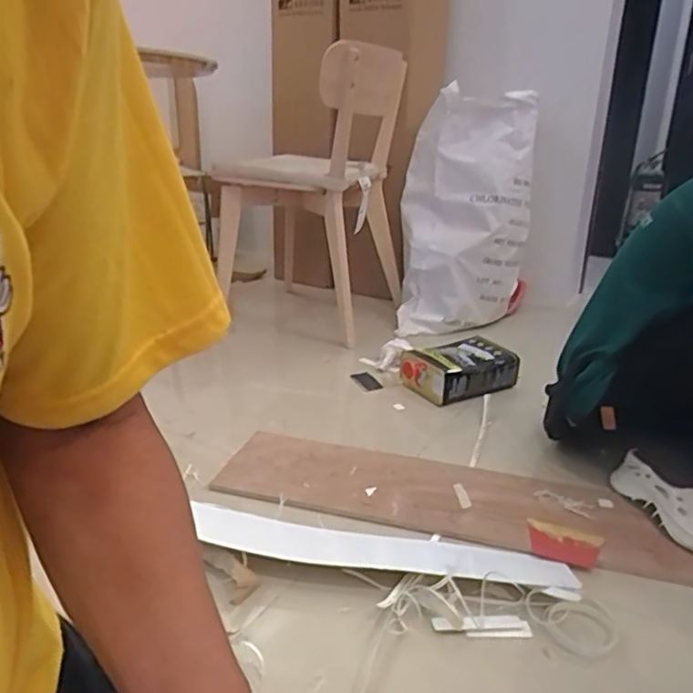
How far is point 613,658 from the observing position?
747mm

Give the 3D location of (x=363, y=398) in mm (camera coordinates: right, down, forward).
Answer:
(52, 160, 1863)

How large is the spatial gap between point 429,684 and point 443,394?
71.8 cm

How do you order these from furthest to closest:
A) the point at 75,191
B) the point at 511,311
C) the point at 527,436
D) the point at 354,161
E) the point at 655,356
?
the point at 511,311 → the point at 354,161 → the point at 527,436 → the point at 655,356 → the point at 75,191

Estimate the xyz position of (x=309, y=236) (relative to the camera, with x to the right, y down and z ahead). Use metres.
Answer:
(-0.124, -0.370, 2.019)

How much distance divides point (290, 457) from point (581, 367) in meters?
0.557

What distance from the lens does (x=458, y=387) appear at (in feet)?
4.446

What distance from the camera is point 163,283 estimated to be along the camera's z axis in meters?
0.330

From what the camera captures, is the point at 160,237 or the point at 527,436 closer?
the point at 160,237

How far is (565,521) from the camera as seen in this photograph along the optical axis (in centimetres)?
97.9

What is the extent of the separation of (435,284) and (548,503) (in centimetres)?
88.6

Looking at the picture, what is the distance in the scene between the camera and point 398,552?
0.949 metres

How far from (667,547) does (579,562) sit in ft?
0.460

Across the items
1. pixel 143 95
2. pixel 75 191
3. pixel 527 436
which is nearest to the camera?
pixel 75 191

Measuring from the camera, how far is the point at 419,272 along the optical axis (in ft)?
5.903

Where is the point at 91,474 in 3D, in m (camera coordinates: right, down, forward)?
(-0.134, 0.068, 0.316)

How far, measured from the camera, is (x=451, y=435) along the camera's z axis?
1348 mm

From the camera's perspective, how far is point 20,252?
220 mm

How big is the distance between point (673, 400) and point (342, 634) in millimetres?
658

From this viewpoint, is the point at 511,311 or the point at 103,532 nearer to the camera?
the point at 103,532

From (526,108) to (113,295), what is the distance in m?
1.667

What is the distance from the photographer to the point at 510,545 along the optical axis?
936 millimetres

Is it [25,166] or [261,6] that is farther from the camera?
[261,6]
